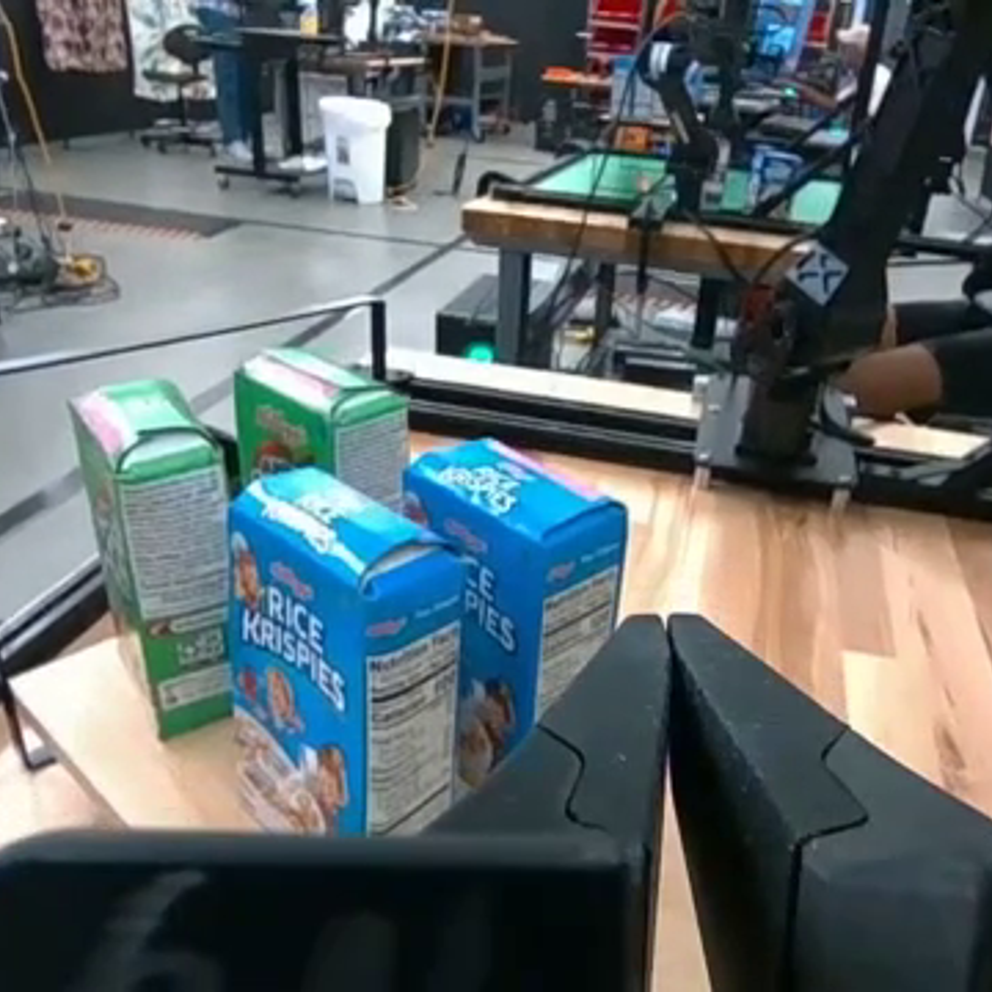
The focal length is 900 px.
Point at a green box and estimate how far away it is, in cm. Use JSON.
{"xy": [150, 450], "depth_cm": 30.3}
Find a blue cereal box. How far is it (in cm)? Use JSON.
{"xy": [345, 615], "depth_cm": 25.2}
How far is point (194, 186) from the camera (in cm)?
489.6
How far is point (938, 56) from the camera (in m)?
0.533
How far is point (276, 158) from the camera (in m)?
4.952
